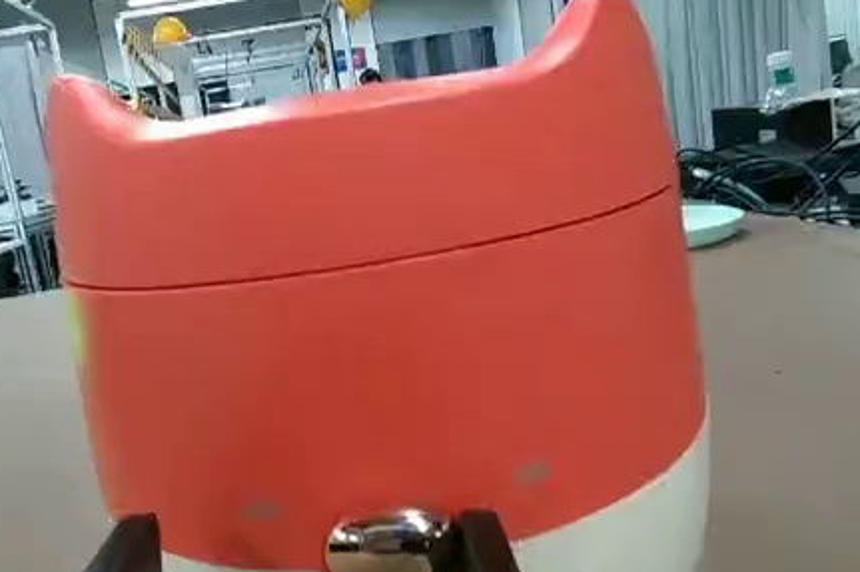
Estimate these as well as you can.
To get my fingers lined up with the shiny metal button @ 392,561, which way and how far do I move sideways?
0.6 inches to the right
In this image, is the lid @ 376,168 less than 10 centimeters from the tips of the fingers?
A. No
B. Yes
B
